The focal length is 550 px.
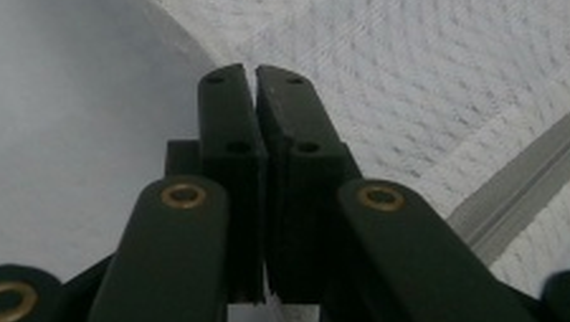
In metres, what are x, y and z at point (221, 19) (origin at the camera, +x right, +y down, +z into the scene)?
(-0.018, -0.039, 0.149)

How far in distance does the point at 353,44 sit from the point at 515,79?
0.05 meters

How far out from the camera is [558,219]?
0.15 m

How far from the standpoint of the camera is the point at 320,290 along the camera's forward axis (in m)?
0.09

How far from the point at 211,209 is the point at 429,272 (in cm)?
2.7

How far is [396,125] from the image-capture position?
0.490 feet

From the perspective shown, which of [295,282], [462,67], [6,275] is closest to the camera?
[6,275]

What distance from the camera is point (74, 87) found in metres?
0.13

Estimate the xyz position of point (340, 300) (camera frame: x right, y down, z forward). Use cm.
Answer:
(0.8, 2.0, 8.2)

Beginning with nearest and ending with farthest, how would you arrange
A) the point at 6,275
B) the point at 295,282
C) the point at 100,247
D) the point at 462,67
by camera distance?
the point at 6,275 < the point at 295,282 < the point at 100,247 < the point at 462,67

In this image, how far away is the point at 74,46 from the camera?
0.453 ft

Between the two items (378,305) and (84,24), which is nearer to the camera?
(378,305)

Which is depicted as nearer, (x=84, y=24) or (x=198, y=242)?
(x=198, y=242)

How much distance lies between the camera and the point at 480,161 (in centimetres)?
15.0

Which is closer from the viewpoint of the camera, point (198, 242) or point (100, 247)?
point (198, 242)

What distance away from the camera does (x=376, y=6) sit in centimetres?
16.5

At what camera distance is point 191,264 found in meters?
0.06

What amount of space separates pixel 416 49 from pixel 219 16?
0.06 meters

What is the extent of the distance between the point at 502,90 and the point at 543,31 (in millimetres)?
30

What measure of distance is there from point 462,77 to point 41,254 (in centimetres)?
12.4

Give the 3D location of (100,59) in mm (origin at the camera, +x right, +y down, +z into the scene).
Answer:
(-49, -27, 139)

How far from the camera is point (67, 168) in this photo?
0.414 feet

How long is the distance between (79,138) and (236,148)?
0.202ft
